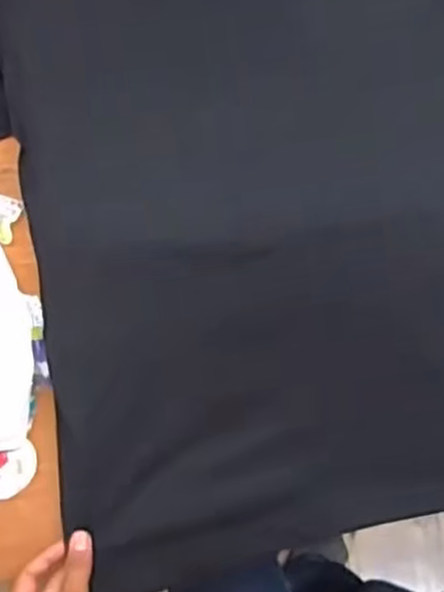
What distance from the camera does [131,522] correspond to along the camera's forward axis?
0.696 m

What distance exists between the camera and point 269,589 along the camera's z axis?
724 mm

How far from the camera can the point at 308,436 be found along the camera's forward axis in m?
0.728

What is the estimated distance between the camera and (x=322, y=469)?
0.730 metres

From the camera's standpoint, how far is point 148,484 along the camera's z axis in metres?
0.701

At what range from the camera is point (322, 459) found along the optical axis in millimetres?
729

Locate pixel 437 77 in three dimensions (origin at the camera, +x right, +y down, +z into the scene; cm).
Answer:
(18.6, -18.5, 65.3)

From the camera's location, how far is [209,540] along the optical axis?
726 millimetres

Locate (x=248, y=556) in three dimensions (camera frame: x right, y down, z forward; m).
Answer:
(0.028, 0.263, 0.739)

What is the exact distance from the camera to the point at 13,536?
2.323ft

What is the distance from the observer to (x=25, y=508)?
70.8 cm

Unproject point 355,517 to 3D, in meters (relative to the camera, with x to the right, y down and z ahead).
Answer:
(0.135, 0.223, 0.732)
